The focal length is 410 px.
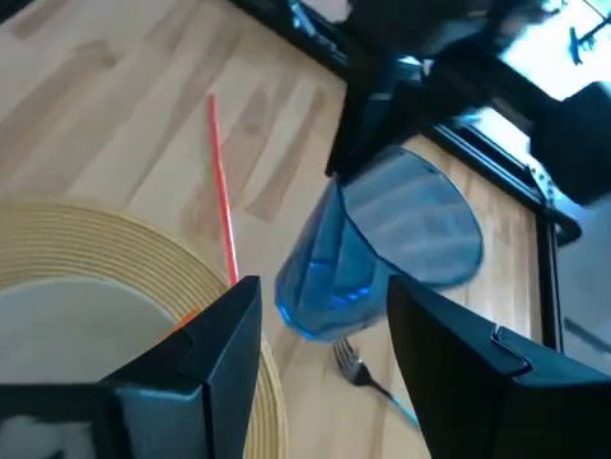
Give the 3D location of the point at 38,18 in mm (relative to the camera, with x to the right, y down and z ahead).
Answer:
(-264, -209, 399)

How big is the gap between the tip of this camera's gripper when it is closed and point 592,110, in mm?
118

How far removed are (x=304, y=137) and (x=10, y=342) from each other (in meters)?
0.363

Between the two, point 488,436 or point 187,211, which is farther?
point 187,211

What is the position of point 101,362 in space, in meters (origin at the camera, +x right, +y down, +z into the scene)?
(-0.148, 0.096, 0.296)

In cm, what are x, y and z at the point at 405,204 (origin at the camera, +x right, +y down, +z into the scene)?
(5.7, -1.4, 23.8)

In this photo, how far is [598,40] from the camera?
3944mm

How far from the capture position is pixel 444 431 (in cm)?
7.9

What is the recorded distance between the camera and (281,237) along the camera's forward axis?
1.416ft

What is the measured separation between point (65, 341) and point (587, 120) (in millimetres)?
326

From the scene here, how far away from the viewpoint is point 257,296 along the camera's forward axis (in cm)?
9.6

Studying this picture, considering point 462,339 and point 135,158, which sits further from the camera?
point 135,158

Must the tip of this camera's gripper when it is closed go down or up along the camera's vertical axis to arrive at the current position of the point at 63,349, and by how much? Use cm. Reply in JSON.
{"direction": "down", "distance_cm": 6.7}

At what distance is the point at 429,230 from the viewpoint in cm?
23.0

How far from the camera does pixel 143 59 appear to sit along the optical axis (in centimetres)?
44.0

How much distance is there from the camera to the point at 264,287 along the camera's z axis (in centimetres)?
39.8

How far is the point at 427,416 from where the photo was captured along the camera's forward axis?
86 mm

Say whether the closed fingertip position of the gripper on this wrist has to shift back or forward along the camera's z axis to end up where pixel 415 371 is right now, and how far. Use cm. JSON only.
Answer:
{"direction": "back", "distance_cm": 1.9}

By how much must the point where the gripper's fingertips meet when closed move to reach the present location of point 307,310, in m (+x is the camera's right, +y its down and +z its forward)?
(-0.007, 0.030, 0.139)

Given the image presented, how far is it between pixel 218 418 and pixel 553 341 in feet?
2.029

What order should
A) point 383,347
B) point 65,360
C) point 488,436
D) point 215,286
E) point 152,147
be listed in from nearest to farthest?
point 488,436
point 65,360
point 215,286
point 152,147
point 383,347

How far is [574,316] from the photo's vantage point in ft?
7.029

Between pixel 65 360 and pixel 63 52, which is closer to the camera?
pixel 65 360

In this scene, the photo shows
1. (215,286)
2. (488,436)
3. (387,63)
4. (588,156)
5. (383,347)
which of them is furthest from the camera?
(383,347)

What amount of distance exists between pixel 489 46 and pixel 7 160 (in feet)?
1.179

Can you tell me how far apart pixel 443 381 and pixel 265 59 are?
20.72 inches
